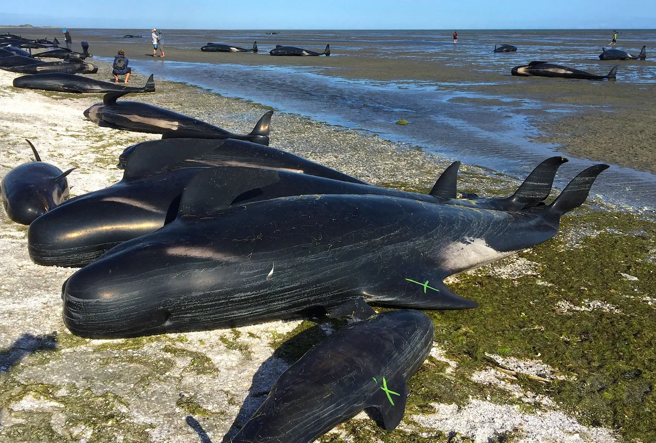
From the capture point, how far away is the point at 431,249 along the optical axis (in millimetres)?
4762

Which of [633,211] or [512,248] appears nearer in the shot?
[512,248]

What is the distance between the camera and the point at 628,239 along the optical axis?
6.09 meters

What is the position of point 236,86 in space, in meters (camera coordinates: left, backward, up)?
(3.60, -21.11, 5.35)

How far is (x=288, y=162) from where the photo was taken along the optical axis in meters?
6.29

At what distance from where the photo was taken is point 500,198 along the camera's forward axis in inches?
239

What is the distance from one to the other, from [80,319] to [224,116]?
10430 millimetres

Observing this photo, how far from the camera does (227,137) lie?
356 inches

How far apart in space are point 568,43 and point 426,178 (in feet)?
214

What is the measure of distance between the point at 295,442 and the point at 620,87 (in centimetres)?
2310

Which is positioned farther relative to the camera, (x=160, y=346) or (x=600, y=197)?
(x=600, y=197)

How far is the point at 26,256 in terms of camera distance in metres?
4.95

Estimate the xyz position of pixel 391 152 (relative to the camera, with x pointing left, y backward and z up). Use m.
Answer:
(-1.20, -10.12, 1.31)

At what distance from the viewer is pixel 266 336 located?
3.97 m

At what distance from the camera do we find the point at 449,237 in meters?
4.96

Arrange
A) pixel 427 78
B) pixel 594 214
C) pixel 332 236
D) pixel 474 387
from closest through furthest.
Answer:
pixel 474 387 → pixel 332 236 → pixel 594 214 → pixel 427 78

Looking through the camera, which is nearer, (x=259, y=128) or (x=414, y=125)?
(x=259, y=128)

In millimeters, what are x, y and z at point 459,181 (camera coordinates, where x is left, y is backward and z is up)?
(-2047, -8344, 631)

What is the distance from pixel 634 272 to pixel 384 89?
16216 mm

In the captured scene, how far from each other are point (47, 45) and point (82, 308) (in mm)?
42096

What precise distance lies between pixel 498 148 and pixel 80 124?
8.62 meters

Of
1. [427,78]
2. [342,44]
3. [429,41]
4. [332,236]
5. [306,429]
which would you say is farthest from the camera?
[429,41]

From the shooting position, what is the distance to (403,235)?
4590 millimetres
